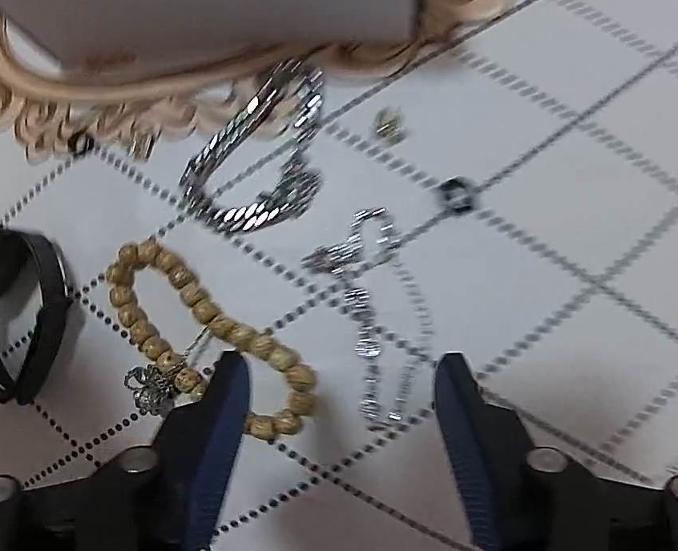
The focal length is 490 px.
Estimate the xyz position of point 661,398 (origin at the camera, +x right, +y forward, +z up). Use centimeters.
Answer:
(13.0, 16.5, -5.2)

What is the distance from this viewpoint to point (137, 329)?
0.598ft

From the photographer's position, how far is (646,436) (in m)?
0.165

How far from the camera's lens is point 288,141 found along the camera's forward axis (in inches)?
7.49

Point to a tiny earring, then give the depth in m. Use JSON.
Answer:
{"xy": [389, 127], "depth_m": 0.187}

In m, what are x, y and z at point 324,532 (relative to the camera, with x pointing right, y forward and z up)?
(-0.006, 0.174, -0.100)

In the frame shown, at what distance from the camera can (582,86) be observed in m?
0.181

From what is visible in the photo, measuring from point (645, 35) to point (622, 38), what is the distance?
1.5 centimetres

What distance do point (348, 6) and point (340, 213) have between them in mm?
80

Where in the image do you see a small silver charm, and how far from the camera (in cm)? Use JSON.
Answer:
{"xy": [157, 384], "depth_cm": 18.4}

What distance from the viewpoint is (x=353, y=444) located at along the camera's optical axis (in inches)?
6.93

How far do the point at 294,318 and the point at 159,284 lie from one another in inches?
2.24

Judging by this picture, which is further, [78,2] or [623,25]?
[623,25]

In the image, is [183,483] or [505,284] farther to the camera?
[505,284]

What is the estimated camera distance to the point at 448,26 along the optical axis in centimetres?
18.9

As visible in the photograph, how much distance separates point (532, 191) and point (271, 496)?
15.5 centimetres

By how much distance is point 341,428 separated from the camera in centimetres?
17.7

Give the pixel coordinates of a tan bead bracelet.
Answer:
(201, 320)

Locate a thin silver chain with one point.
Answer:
[368,347]

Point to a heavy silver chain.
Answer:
(265, 167)

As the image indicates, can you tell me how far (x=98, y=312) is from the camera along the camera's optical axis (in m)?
0.190

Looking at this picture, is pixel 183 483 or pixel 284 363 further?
pixel 284 363
